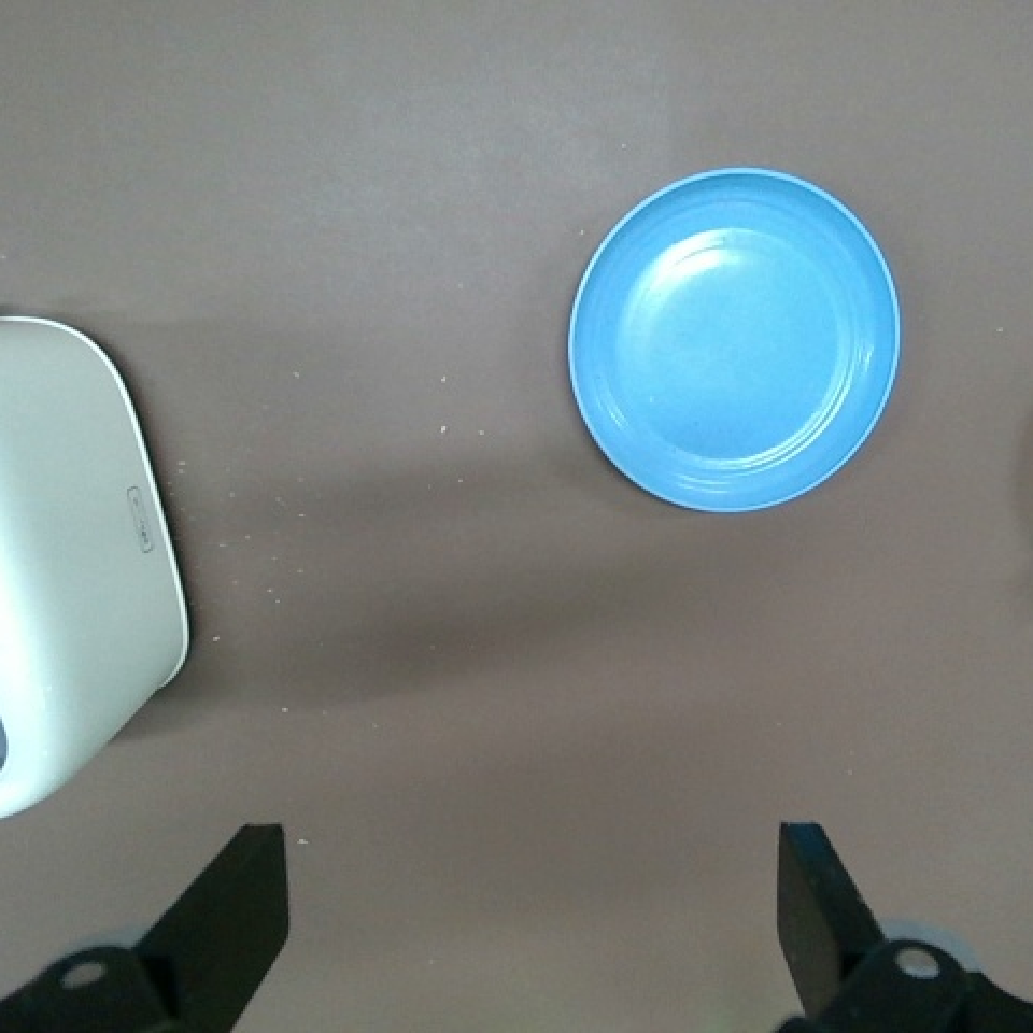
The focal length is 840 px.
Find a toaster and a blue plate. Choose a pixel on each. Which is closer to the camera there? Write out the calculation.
Toaster: at (37, 592), depth: about 36.5 cm
Blue plate: at (737, 321), depth: about 50.0 cm
Comparison: 36.5 < 50.0
Answer: toaster
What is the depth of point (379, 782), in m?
0.56
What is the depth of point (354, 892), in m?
0.59
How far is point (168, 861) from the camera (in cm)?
56.7
